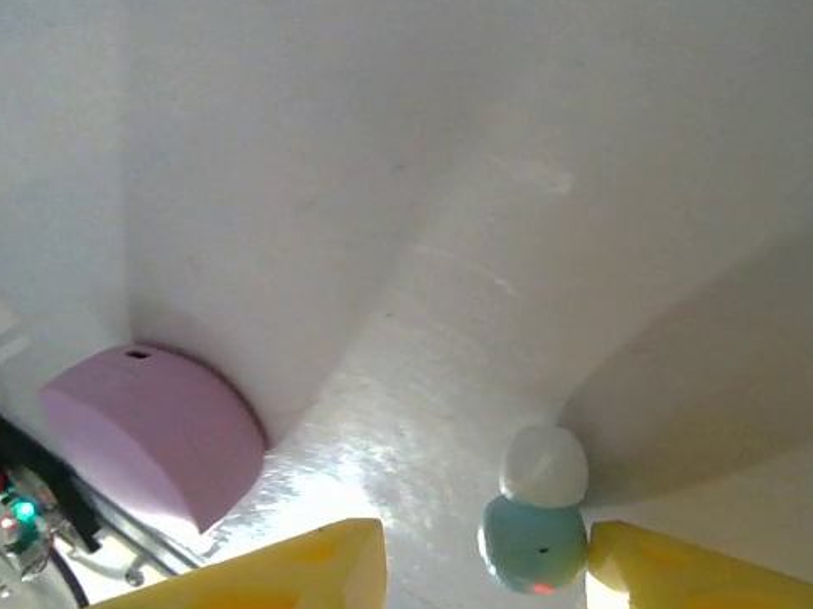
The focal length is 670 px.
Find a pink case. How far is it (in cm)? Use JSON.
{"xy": [149, 424], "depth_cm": 13.5}
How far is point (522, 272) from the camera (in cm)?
8.2
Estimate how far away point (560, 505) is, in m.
0.09
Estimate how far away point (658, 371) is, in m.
0.08
